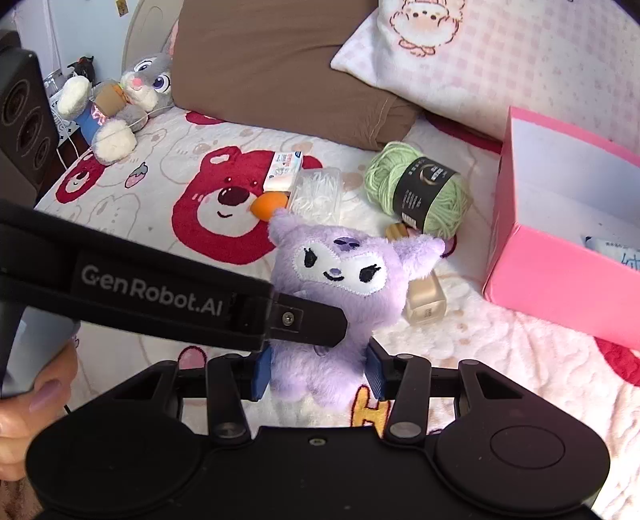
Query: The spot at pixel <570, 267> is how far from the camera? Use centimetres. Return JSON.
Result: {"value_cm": 15.9}
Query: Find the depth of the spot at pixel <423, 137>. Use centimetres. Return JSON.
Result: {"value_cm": 39.6}
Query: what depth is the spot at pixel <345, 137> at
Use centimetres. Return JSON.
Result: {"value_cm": 40.5}
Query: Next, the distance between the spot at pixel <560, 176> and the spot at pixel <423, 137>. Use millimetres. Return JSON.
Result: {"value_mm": 213}
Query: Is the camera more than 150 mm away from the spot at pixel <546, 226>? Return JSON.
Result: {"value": true}
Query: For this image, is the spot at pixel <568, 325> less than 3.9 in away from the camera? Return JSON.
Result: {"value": false}
